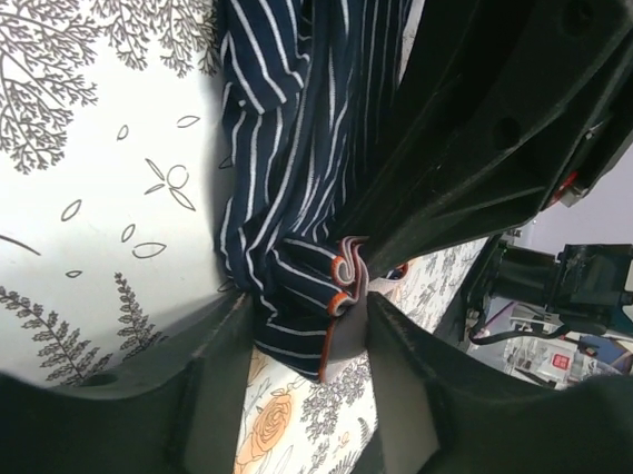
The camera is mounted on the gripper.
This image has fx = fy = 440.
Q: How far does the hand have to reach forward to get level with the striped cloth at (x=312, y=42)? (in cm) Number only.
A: 4.4
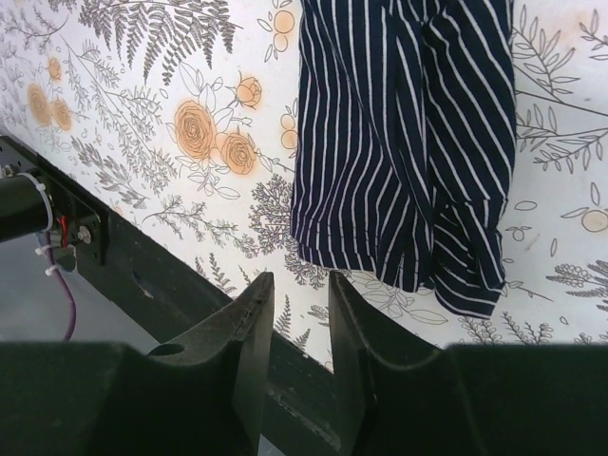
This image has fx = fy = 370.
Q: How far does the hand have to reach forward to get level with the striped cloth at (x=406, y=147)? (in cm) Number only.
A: 3.9
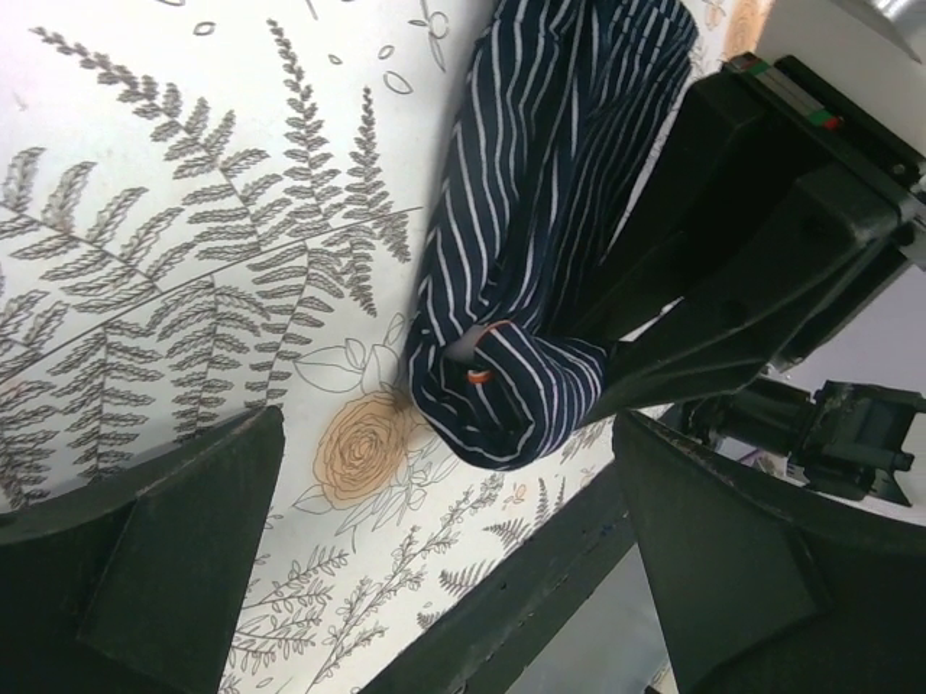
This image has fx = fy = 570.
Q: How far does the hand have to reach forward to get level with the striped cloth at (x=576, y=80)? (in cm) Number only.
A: 9.4
